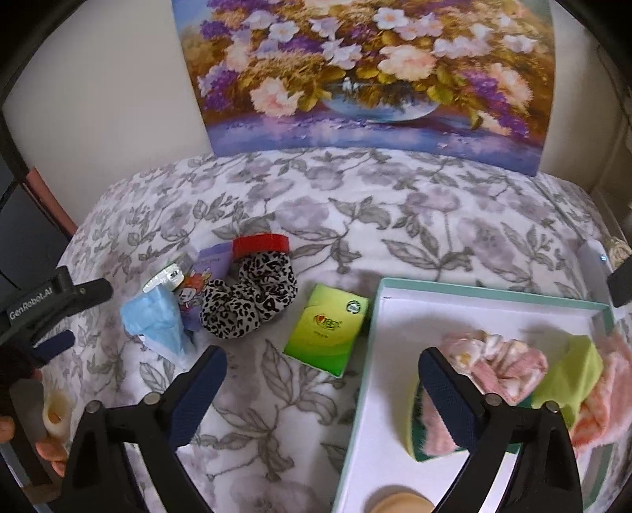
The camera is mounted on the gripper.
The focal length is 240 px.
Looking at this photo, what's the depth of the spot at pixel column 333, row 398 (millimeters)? 170 millimeters.
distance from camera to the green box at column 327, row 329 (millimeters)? 175 millimeters.
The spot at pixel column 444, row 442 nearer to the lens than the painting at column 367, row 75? Yep.
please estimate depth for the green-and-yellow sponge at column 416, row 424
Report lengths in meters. 0.124 meters.
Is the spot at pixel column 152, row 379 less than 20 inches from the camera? Yep.
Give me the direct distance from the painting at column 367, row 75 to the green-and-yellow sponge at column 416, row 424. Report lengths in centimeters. 38.8 centimeters.
